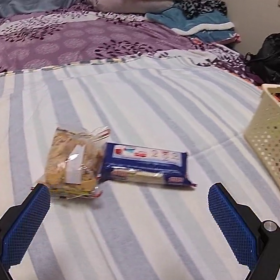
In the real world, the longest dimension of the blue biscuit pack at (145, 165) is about 105 mm.
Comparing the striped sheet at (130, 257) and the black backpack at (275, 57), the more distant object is the black backpack.
